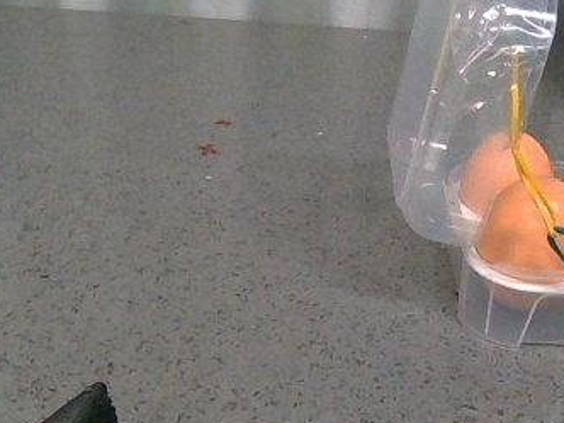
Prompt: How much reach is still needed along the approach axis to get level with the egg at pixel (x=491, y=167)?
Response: Approx. 0.174 meters.

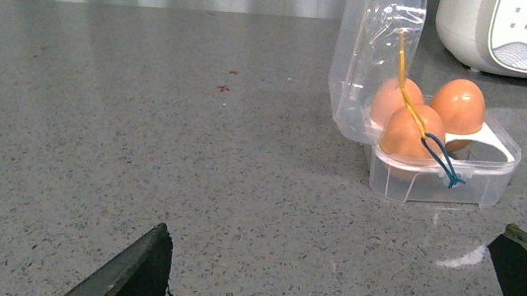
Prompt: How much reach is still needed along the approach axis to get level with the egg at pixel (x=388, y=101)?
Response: Approx. 0.177 meters.

